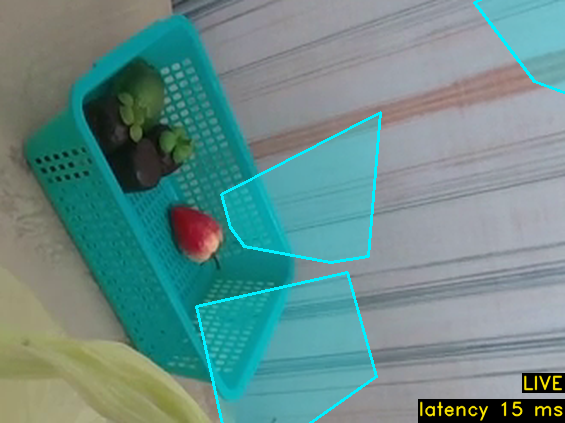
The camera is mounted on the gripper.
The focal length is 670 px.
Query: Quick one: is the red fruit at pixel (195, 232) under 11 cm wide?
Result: yes
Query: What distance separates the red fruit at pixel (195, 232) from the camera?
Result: Around 79.5 cm.
